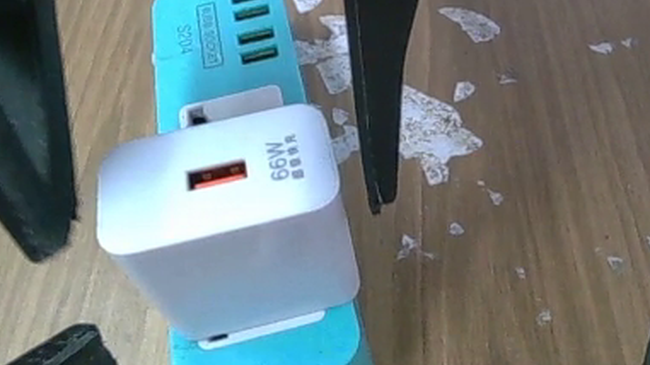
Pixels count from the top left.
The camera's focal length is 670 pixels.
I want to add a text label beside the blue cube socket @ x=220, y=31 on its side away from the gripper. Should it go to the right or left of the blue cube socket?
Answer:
Left.
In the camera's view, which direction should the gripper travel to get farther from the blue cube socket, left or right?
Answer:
Right.
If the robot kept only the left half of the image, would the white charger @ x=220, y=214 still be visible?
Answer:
Yes.
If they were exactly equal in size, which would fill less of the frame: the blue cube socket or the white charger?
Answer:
The blue cube socket.
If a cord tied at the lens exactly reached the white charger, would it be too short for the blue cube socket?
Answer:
Yes.
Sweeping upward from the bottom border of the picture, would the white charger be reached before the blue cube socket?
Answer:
Yes.
